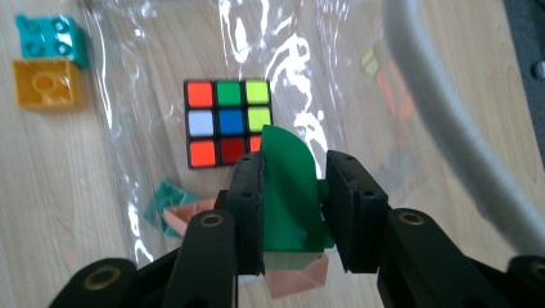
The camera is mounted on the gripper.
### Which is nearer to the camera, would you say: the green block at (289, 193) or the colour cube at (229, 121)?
the green block

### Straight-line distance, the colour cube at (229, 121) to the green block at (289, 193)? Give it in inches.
3.7 inches

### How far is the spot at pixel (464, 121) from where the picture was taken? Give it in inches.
11.8 inches

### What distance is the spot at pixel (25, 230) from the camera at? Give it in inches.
7.6 inches

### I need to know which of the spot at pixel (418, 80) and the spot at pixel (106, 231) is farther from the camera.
the spot at pixel (418, 80)

